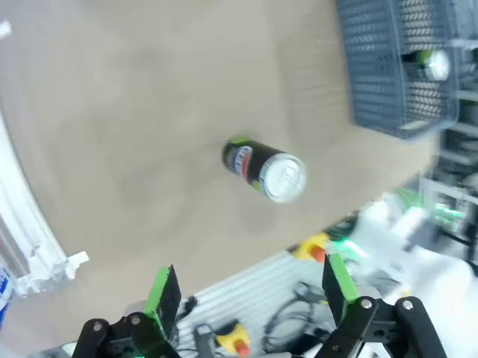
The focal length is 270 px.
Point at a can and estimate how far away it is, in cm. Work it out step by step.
Pixel: (269, 169)
Edge pixels: (252, 186), (275, 148)
Apparent size = sqrt((275 - 252)^2 + (186 - 148)^2) = 44 px
Real size: about 5.1 cm
Depth = focal length * real size / apparent size = 270 * 5.1 / 44 = 31.3 cm
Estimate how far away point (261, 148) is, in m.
0.332
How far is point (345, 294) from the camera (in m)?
0.107
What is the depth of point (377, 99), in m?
0.393
